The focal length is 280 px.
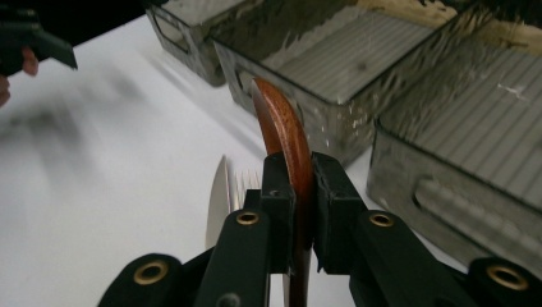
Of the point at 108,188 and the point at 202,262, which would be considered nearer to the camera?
the point at 202,262

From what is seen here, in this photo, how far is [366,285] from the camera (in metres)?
0.064

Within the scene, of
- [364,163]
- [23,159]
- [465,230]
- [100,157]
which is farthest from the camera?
[23,159]

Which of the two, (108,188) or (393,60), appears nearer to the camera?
(108,188)

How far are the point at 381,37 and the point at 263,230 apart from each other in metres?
0.344

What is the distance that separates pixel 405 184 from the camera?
163 millimetres

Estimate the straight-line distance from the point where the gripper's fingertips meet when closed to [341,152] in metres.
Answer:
0.103

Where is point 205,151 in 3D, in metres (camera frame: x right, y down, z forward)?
(-0.062, -0.003, 0.267)

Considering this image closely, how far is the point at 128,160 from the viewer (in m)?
0.277

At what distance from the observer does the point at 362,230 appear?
67 millimetres

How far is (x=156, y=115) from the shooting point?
31.4cm

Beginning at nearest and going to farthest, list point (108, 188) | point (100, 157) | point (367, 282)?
point (367, 282) < point (108, 188) < point (100, 157)

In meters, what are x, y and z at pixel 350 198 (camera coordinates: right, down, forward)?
(0.021, 0.012, 0.072)

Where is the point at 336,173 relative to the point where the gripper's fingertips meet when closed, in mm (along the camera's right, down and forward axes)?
(12, -2, -26)

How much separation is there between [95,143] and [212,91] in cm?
14.1

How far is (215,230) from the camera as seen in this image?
8.25 inches

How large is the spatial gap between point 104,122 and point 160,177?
0.130 metres

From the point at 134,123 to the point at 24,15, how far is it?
140mm

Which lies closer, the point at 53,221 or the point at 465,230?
the point at 465,230

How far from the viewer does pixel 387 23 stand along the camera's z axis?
35.5 centimetres

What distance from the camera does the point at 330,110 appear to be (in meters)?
0.174

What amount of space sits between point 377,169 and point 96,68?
42.2 centimetres

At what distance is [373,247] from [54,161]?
347mm

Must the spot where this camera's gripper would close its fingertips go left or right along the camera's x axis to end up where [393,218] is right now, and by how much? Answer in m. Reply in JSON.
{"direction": "right", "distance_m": 0.022}

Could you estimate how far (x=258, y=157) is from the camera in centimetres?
25.0

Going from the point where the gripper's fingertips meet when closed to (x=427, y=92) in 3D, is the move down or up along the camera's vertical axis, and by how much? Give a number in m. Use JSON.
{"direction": "up", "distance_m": 0.052}

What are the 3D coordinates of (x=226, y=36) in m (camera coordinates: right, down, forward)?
(-0.044, -0.120, 0.282)
